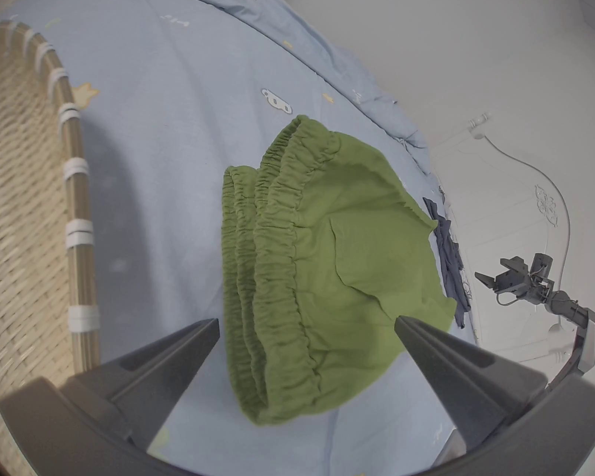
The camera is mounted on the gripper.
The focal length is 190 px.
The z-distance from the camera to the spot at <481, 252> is 72.3cm.
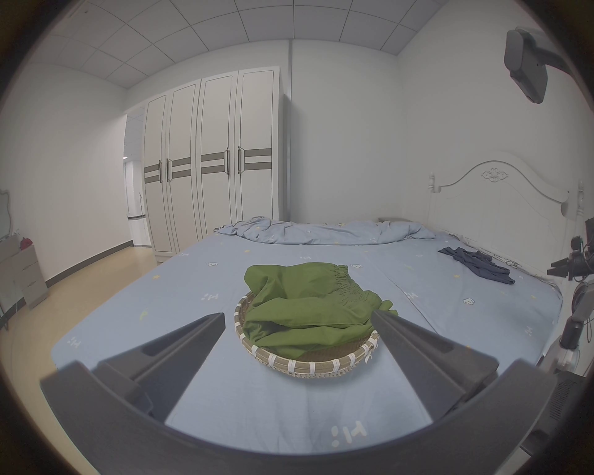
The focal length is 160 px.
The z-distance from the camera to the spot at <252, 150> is 125.5cm.
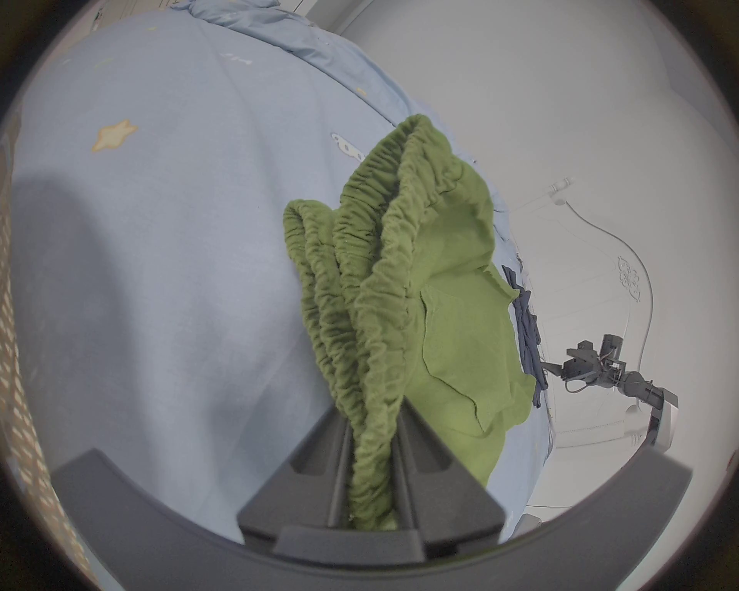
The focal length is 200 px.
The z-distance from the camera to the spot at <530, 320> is 53.6cm.
